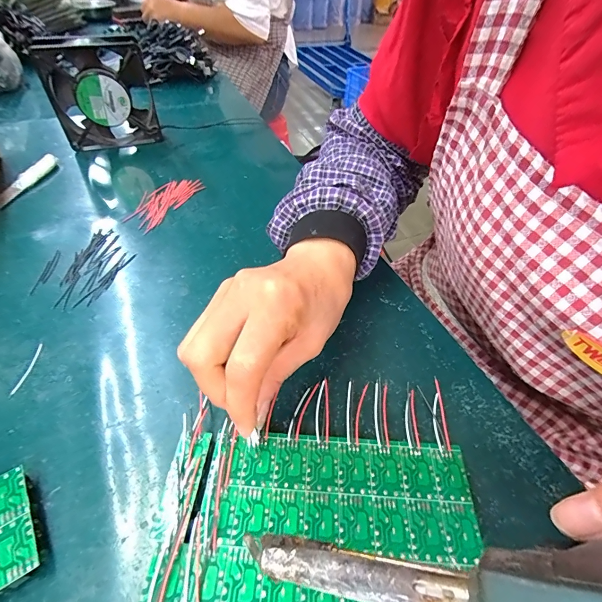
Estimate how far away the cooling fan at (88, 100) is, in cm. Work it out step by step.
Endpoints: (32, 41), (162, 139)
Real span ≈ 21.4 cm
Span in the image = √((162 - 32)² + (139 - 41)²) = 163 px
Focal length ≈ 350 px
Distance from the camera = focal length × real span / span in the image = 350 × 21.4 / 163 = 46.0 cm
